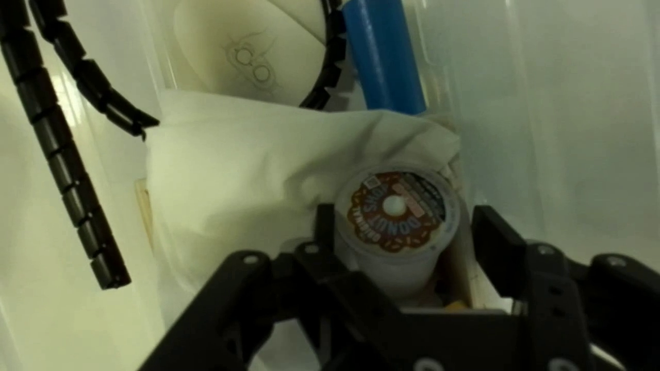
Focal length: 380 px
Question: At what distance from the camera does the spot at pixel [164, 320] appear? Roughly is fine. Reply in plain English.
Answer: The camera sees the spot at pixel [164, 320] at a depth of 5 inches.

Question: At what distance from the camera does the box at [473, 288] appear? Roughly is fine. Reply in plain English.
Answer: The camera sees the box at [473, 288] at a depth of 6 inches.

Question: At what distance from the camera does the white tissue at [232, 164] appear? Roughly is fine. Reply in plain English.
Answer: The camera sees the white tissue at [232, 164] at a depth of 5 inches.

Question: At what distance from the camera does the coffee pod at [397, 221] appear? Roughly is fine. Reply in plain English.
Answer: The camera sees the coffee pod at [397, 221] at a depth of 6 inches.

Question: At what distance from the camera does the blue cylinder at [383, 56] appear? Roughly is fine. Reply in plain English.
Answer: The camera sees the blue cylinder at [383, 56] at a depth of 7 inches.

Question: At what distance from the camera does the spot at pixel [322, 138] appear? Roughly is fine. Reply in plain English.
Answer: The camera sees the spot at pixel [322, 138] at a depth of 5 inches.

